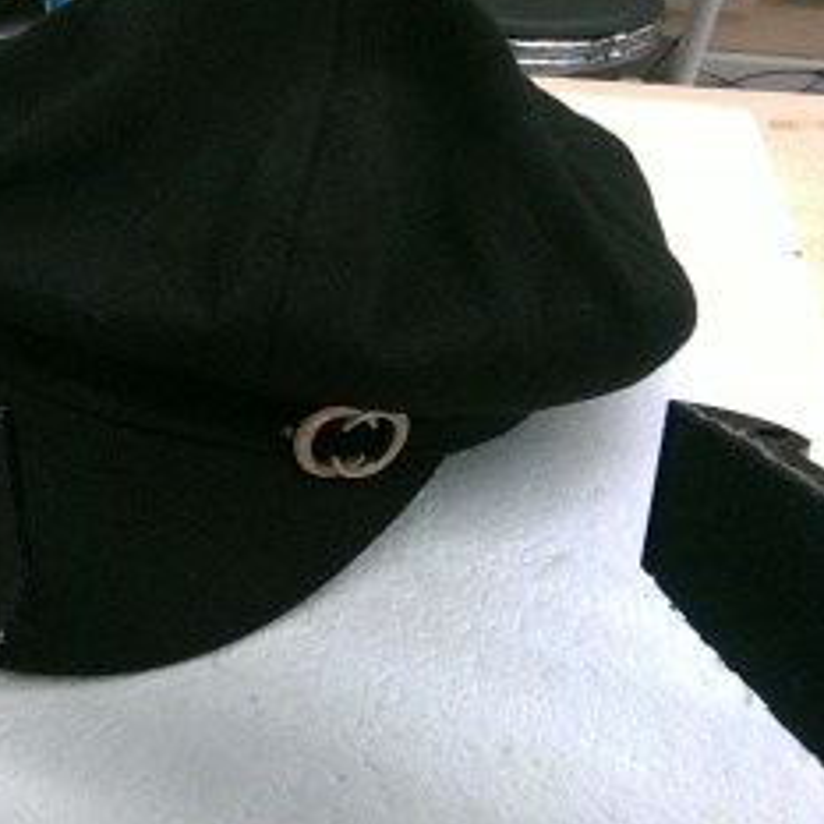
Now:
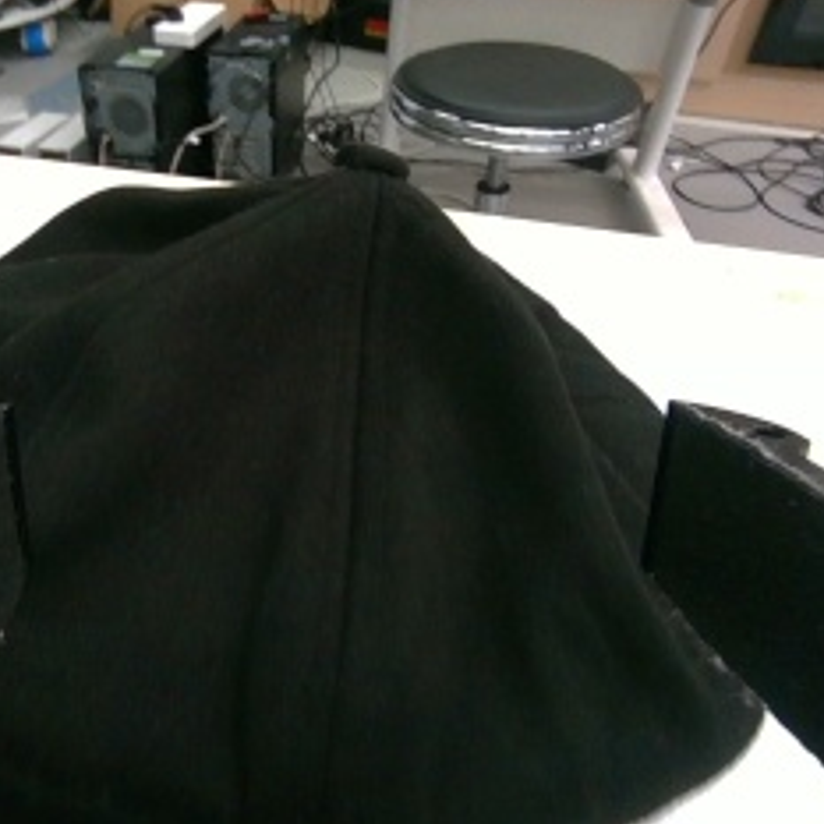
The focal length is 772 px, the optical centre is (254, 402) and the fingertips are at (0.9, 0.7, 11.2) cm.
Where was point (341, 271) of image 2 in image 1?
out of view
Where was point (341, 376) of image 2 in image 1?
[315, 71]
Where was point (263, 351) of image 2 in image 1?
[244, 50]
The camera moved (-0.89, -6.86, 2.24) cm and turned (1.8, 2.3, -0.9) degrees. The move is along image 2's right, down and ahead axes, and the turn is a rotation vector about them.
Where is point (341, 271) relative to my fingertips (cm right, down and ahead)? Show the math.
In image 1: out of view, so can't triangulate
Depth by eye ≈ 17.2 cm
Right of the camera = (x - centre x) · depth / focal length = (341 - 254) · 17.2 / 772 = 1.9 cm
Down from the camera = (y - centre y) · depth / focal length = (271 - 402) · 17.2 / 772 = -2.9 cm
From the fingertips = (right, down, depth) - fingertips = (1.9, -2.9, 17.2) - (0.9, 0.7, 11.2) = (1.0, -3.6, 6.0) cm
Between the fingers? no
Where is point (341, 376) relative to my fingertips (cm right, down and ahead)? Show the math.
In image 1: (315, 71)
Lens distortion: small
With the camera's turn undone = (315, 71) rotated by (-1.8, -2.3, 0.9) degrees = (288, 101)
Shift in y = 101 - 376 = -275 px
Pixels from centre = 101 - 402 = -301 px
Depth = (focal length · move down - pixels from centre · move ahead) / shift = (772 · (-6.86) - (-301) · 2.24) / (-275) = (-5295.92 - (-674.24)) / (-275) = -4621.68 / (-275) = 16.8 cm
Right of the camera = (x - centre x) · depth / focal length = (341 - 254) · 16.8 / 772 = 1.9 cm
Down from the camera = (y - centre y) · depth / focal length = (376 - 402) · 16.8 / 772 = -0.6 cm
From the fingertips = (right, down, depth) - fingertips = (1.9, -0.6, 16.8) - (0.9, 0.7, 11.2) = (1.0, -1.3, 5.6) cm
Between the fingers? no
